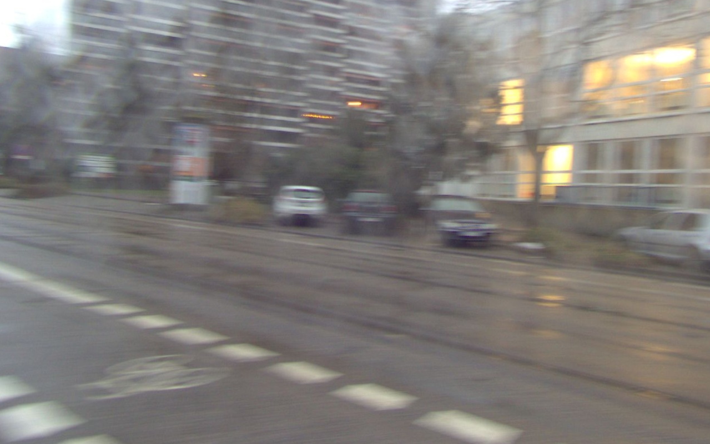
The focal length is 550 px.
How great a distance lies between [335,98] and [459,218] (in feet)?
169

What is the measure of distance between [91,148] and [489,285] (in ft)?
144

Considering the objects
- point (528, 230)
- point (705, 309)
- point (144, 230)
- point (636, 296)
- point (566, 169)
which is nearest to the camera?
point (705, 309)

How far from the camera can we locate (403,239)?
50.7 ft

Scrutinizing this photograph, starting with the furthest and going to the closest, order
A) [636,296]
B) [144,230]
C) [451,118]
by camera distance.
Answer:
[451,118], [144,230], [636,296]

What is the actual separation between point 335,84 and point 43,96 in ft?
121

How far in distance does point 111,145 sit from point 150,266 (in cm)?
5286

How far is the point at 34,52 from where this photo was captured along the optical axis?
1378 inches

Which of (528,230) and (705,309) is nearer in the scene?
(705,309)

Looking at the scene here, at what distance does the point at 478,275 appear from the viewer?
9310mm

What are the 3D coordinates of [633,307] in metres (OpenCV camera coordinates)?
(3.62, 1.06, 7.30)

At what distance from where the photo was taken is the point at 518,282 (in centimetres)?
884

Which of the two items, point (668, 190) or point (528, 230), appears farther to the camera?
point (668, 190)

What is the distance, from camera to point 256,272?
26.5 feet

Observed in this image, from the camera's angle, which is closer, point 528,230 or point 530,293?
point 530,293

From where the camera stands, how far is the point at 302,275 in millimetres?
8178

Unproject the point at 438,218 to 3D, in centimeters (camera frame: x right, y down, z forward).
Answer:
(234, -11, 1545)

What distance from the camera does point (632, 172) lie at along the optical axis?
2814cm

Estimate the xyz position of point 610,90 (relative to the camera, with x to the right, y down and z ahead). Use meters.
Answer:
(11.53, -5.71, 24.85)

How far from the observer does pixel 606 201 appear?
24993 mm

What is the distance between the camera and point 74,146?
5419cm

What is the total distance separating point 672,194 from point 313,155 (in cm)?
1694

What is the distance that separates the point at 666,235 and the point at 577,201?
13.3 metres
